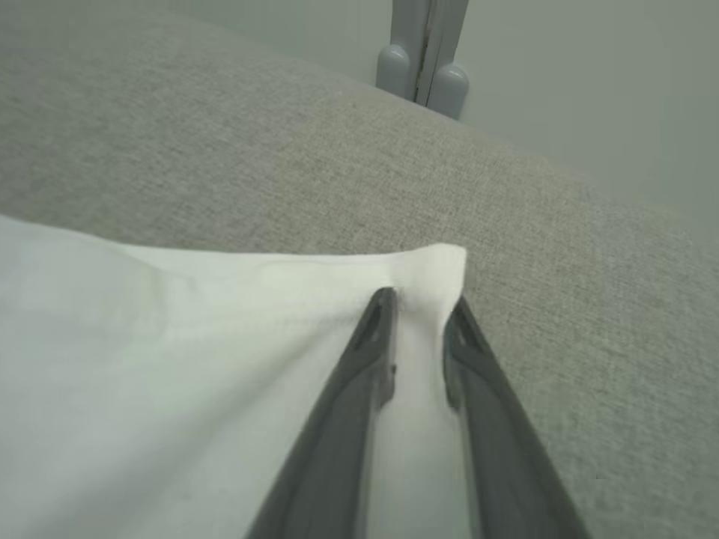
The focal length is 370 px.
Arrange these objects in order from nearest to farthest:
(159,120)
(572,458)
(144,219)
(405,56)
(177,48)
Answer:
1. (572,458)
2. (144,219)
3. (159,120)
4. (177,48)
5. (405,56)

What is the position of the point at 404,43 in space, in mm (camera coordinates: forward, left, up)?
(399, -50, 249)

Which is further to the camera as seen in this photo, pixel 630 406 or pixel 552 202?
pixel 552 202

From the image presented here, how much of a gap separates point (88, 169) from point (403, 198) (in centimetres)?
10.3

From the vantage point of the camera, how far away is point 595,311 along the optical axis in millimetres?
116

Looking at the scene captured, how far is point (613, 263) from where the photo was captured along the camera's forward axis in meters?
0.13

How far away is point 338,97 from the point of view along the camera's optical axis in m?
0.17

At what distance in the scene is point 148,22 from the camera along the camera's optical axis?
0.621ft

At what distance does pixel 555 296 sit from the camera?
4.62 inches

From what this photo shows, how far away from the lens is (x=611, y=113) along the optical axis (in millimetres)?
351

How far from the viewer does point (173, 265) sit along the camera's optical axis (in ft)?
0.35

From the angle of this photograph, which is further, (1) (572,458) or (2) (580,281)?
(2) (580,281)

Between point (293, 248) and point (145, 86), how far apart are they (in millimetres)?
101

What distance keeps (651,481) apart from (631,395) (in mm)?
23

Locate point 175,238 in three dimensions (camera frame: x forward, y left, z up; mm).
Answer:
(114, 53, 9)

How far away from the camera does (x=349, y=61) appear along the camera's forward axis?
445 millimetres

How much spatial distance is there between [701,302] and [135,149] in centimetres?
21.3

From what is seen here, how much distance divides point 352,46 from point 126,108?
35.6 centimetres

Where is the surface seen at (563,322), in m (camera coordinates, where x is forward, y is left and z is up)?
(0.112, -0.065, -0.017)

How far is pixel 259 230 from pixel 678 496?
0.14 metres

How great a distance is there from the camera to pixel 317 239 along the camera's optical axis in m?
0.12

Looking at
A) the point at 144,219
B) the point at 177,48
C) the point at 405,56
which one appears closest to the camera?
the point at 144,219

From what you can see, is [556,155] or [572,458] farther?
[556,155]
